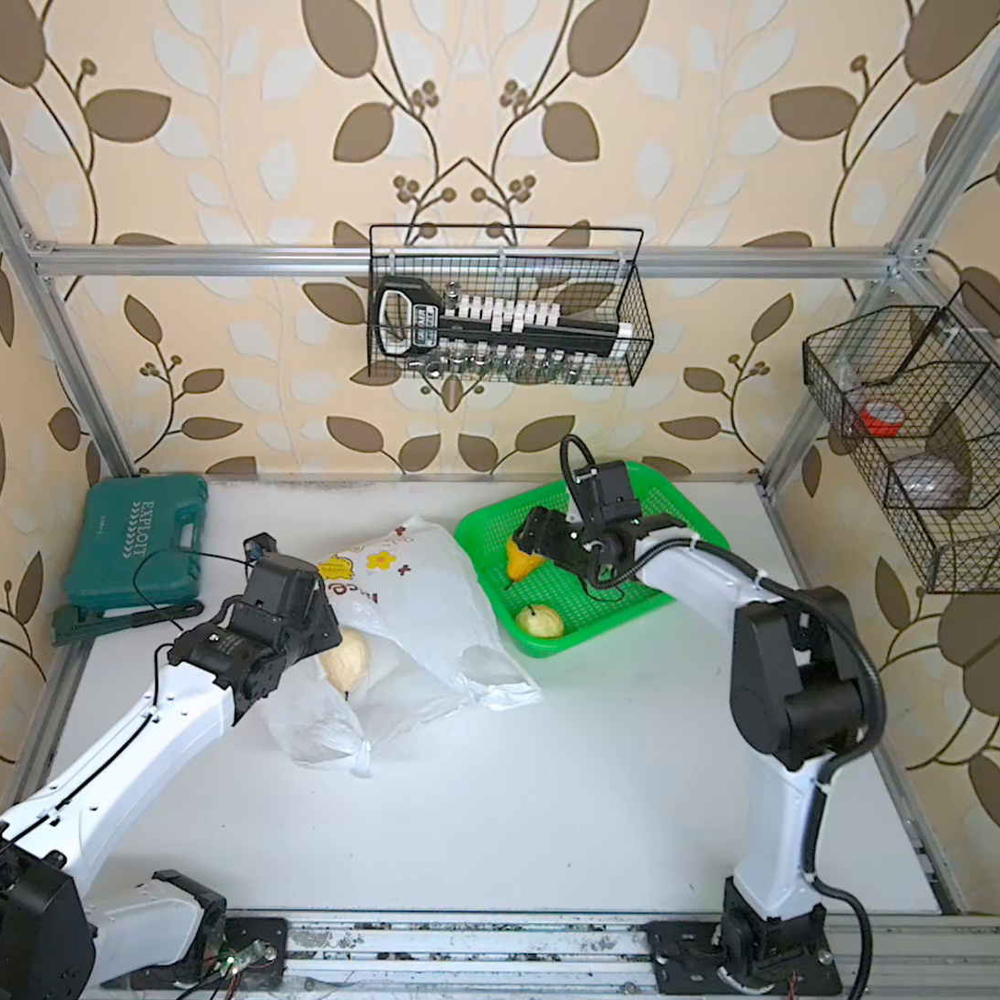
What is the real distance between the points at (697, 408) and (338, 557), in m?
0.679
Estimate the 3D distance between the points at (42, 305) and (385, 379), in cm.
52.1
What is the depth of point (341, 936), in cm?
77.4
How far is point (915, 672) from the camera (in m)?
0.932
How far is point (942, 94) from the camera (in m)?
0.793
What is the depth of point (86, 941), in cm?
43.8
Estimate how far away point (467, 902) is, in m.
0.794
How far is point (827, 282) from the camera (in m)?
0.983
